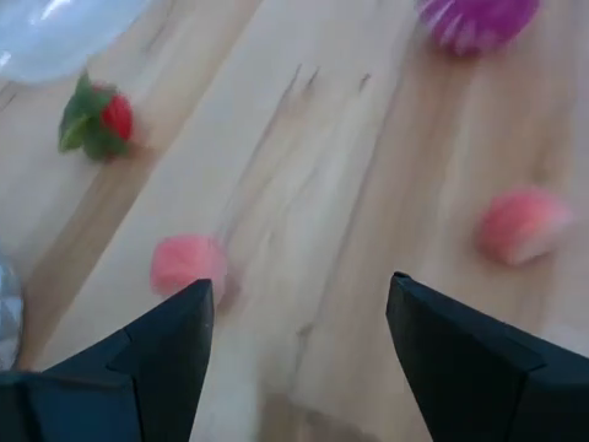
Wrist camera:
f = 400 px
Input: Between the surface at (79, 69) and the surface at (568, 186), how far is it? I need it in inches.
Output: 10.4 in.
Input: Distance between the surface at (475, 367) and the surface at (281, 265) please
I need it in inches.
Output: 4.0 in.
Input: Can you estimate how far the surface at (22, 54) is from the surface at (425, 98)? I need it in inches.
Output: 8.3 in.
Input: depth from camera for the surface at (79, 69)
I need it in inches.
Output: 9.2 in.
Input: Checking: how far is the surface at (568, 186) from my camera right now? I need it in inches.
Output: 6.7 in.
